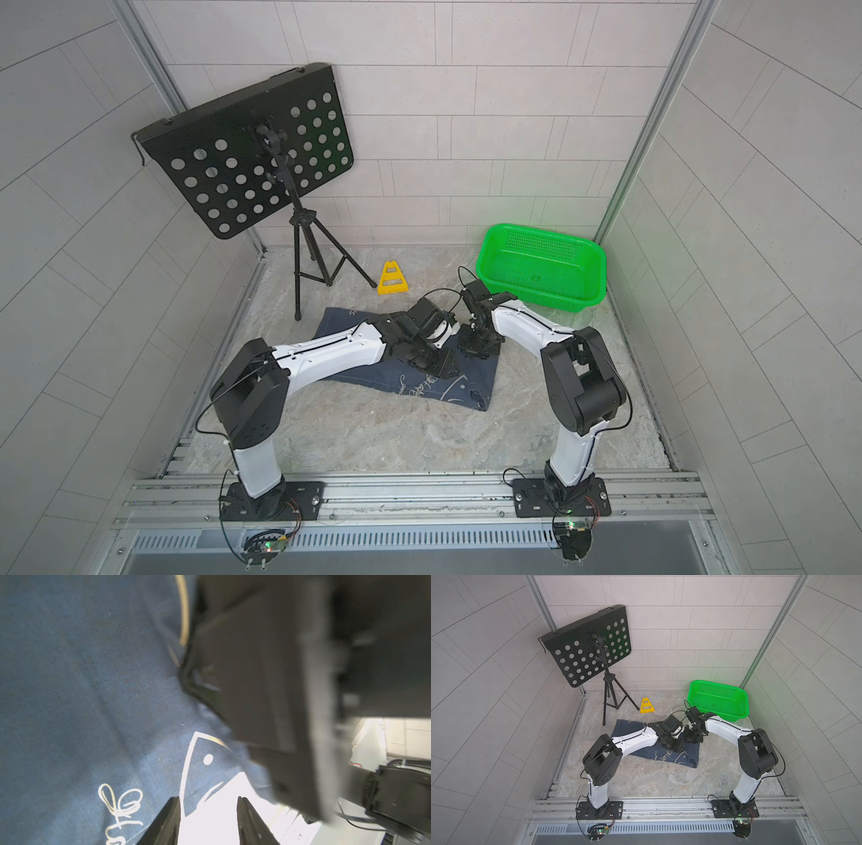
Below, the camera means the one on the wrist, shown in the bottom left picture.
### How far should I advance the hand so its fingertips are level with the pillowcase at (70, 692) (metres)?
Estimated 0.047 metres.

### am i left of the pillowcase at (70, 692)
Nope.

